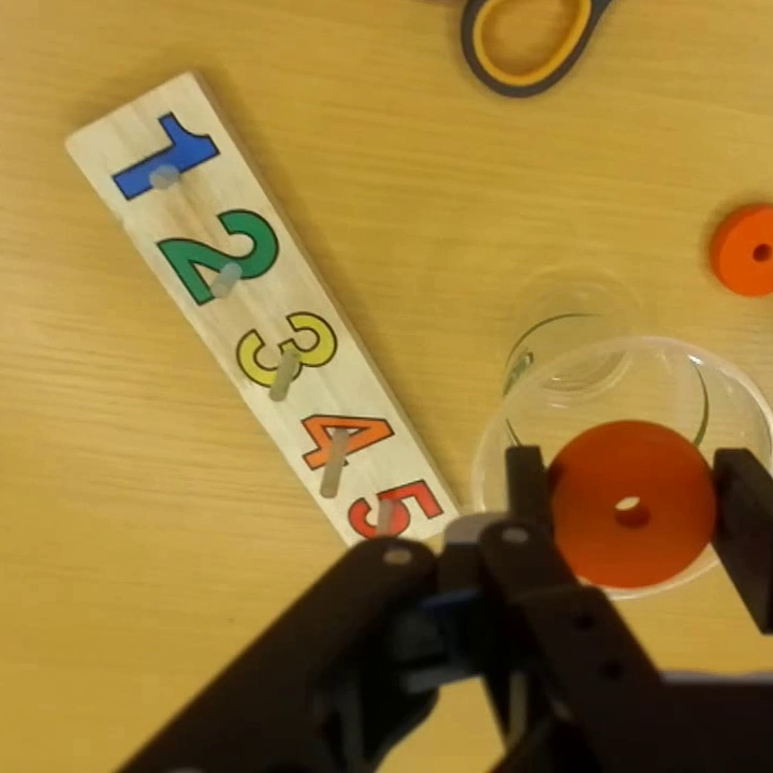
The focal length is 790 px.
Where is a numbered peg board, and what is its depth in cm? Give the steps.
Location: (260, 310)
Edge pixels: (214, 358), (326, 289)
Apparent span = sqrt((326 - 214)^2 + (358 - 289)^2) = 132 px
Actual span ≈ 5.4 cm
Depth = focal length * actual span / apparent span = 790 * 5.4 / 132 = 32.3 cm
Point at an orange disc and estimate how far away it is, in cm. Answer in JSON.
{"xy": [631, 536], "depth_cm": 16.6}
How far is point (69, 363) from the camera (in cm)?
32.5
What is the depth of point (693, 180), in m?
0.308
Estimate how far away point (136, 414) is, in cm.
33.8
